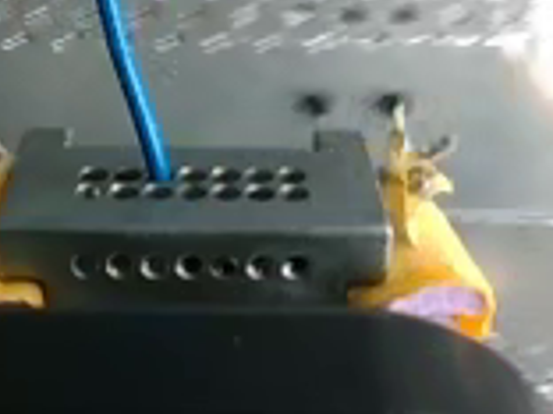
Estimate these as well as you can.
Measured from the camera, the spot at pixel column 33, row 111 is 41.0cm away.
From the look of it, the spot at pixel column 26, row 263 is 11.5cm from the camera.
Seen from the camera, the spot at pixel column 281, row 111 lies at a depth of 41.8cm.
From the camera's viewpoint, the farther of the spot at pixel column 462, row 175 and the spot at pixel column 228, row 217 is the spot at pixel column 462, row 175.
Looking through the camera, the spot at pixel column 1, row 19 is about 40.0cm away.
